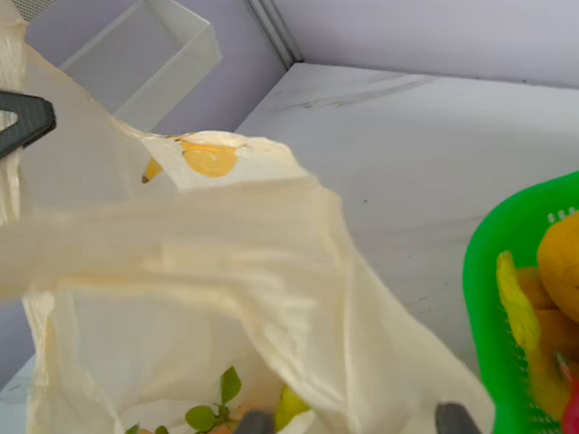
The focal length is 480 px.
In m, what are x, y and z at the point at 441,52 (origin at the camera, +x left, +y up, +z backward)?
(-0.204, 0.207, -0.602)

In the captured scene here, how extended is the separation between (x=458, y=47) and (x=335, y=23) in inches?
8.59

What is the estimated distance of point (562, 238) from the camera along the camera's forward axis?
10.69 inches

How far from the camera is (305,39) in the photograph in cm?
80.3

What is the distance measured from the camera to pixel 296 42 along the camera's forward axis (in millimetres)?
828

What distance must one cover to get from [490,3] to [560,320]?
35.5 cm

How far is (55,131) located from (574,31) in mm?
476

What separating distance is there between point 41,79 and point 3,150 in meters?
0.045

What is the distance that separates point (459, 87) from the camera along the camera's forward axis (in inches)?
22.74

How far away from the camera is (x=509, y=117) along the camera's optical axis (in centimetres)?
50.4

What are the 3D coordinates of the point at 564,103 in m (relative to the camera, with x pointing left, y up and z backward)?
(-0.296, 0.114, -0.474)

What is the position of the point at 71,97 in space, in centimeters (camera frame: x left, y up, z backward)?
(13.1, 7.0, -30.7)

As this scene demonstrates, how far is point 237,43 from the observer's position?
2.630ft

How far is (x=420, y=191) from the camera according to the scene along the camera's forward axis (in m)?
0.511

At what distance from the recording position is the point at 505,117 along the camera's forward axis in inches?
19.99

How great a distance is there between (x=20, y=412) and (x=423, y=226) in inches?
20.52

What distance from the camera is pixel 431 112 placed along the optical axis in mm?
576
